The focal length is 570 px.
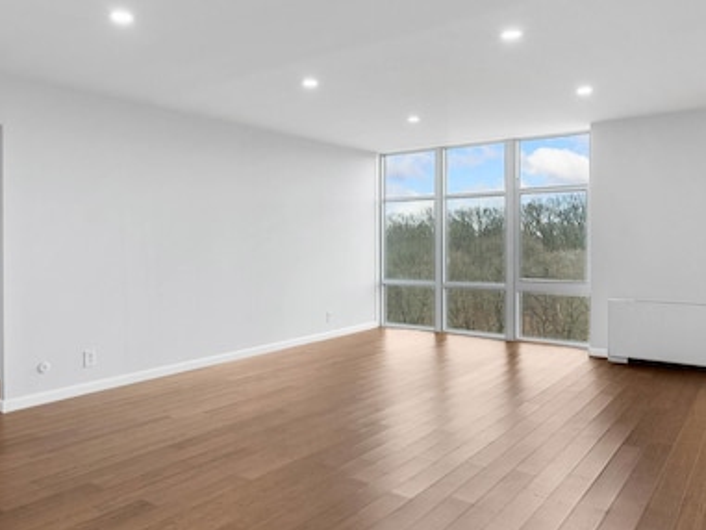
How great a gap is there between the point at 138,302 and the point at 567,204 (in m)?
5.22

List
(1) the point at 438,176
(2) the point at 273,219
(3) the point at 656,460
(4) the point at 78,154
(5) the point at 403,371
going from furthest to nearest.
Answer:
(1) the point at 438,176, (2) the point at 273,219, (5) the point at 403,371, (4) the point at 78,154, (3) the point at 656,460

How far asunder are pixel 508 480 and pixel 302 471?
1.14m

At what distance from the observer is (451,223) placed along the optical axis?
833 cm

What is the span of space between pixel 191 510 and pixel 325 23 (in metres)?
2.86

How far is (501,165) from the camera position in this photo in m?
7.82

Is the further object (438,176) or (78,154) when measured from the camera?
(438,176)

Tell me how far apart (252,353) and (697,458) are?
4.51 meters

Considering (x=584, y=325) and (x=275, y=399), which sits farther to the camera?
(x=584, y=325)

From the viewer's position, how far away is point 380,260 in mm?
8941

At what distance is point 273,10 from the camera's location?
3.33 meters

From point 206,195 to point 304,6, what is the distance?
319cm

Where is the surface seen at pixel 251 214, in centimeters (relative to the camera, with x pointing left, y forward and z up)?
(119, 666, 59)

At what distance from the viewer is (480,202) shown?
8020 mm

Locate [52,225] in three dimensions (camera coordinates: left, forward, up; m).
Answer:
(2.53, 4.77, 0.34)

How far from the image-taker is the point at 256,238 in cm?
673

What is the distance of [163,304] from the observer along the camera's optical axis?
5646 millimetres

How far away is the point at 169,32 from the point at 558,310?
569cm

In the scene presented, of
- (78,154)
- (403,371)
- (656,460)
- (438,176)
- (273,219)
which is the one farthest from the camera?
(438,176)

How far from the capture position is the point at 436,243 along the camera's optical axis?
8.42 m

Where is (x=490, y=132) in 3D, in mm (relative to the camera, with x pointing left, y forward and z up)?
(-1668, 7026, 1617)

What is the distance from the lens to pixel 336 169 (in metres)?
8.03

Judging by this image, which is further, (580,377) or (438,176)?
(438,176)
